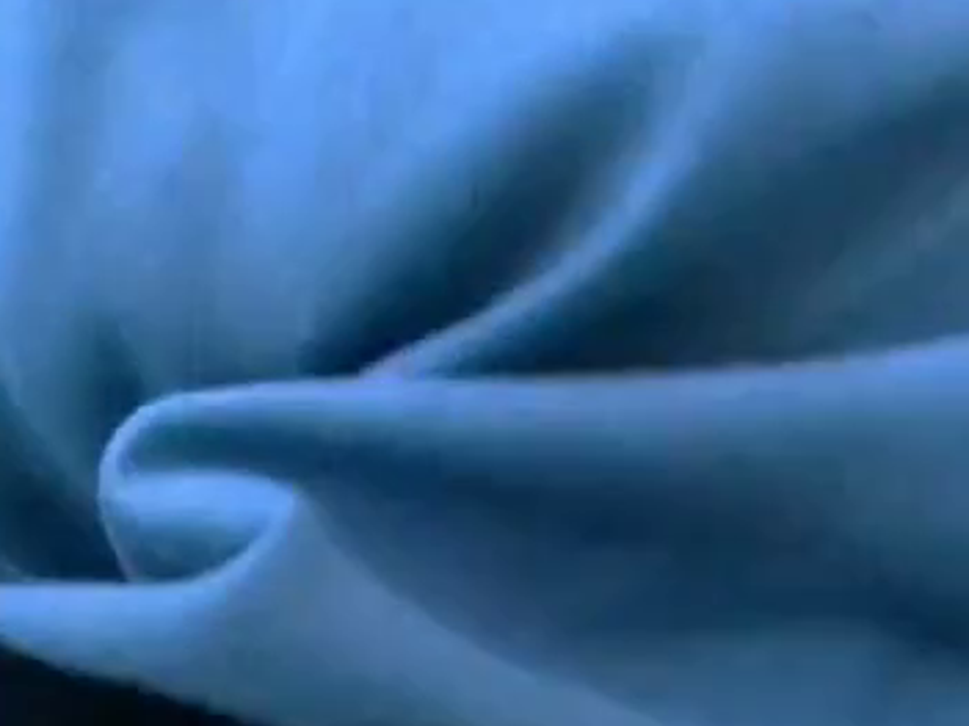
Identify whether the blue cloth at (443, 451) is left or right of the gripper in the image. left
